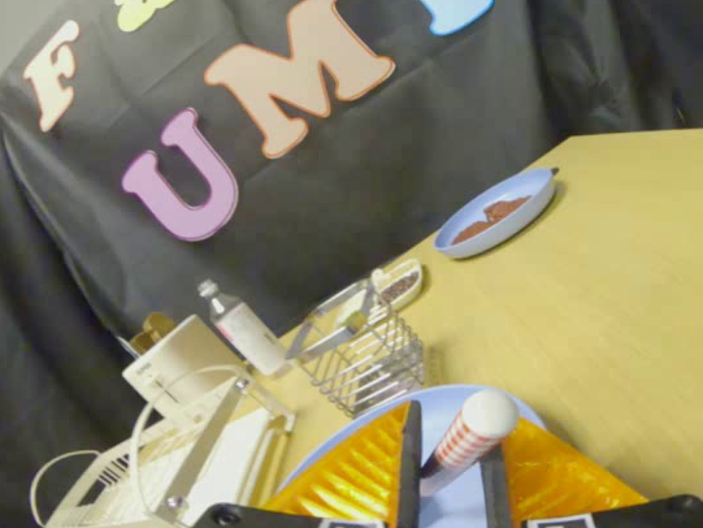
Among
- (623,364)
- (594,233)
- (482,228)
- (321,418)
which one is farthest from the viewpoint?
(482,228)

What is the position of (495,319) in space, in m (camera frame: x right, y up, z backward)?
(0.127, -0.058, -0.362)

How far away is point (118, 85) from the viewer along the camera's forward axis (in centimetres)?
95.0

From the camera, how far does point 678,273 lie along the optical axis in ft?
0.732

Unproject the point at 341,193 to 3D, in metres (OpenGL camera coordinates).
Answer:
(-0.027, 0.181, -0.950)

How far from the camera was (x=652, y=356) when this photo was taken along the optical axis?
0.612ft

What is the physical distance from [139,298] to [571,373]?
1167 mm

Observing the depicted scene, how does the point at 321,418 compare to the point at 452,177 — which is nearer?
the point at 321,418

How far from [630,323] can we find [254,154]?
0.898 m

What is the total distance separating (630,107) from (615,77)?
86mm

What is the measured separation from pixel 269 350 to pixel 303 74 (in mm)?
679

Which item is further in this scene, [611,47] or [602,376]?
[611,47]

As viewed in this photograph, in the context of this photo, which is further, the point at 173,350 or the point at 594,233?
the point at 173,350

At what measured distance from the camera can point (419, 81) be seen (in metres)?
0.845

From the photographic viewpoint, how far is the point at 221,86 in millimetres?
911

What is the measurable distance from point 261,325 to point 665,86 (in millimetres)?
1015

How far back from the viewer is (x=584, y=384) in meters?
0.212

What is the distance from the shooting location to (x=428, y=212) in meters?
0.922

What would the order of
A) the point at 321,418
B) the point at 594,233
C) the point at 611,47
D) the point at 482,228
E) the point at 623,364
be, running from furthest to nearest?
the point at 611,47 > the point at 482,228 > the point at 321,418 > the point at 594,233 > the point at 623,364

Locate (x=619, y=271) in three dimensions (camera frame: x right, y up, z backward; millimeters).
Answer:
(204, -9, -282)

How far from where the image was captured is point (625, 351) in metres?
0.208

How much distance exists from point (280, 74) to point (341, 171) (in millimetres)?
301

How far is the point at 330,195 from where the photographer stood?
3.138ft
